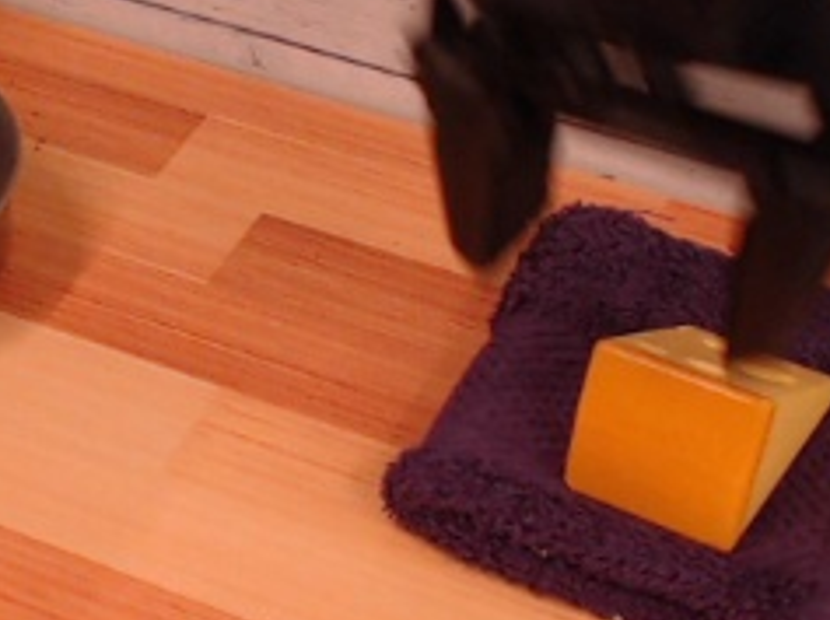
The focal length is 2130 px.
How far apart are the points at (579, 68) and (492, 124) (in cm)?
1.9
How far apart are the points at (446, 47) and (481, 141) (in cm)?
2.0
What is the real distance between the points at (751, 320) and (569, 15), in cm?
6.8
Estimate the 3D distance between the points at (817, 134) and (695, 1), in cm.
3.4
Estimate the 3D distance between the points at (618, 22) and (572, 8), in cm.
1.0
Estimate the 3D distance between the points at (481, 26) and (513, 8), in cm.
0.7
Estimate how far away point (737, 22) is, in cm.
37.2
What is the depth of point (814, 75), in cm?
37.2
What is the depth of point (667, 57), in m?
0.38
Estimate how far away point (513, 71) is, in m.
0.41
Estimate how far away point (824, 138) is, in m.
0.38
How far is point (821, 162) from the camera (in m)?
0.38
